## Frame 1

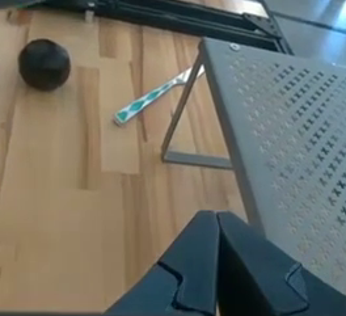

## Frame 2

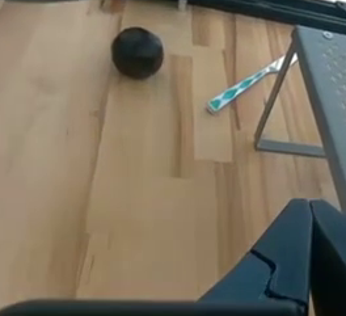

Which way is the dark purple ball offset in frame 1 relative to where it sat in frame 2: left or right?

left

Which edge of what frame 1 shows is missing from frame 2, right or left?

right

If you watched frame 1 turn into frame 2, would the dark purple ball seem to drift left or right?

right

